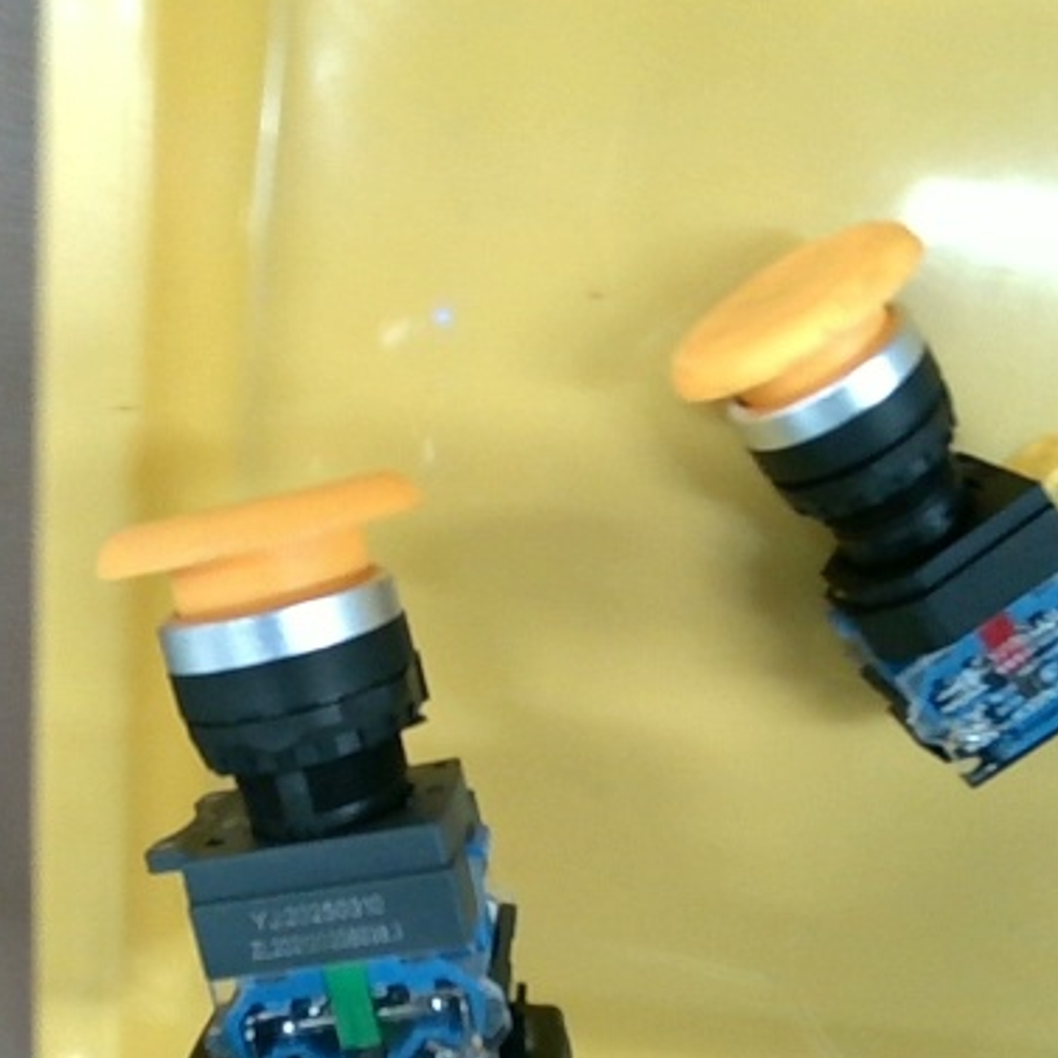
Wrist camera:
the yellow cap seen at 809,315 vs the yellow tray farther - The yellow tray.
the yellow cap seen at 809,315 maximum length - 3.7 centimeters.
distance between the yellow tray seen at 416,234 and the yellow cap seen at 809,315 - 6.4 centimeters.
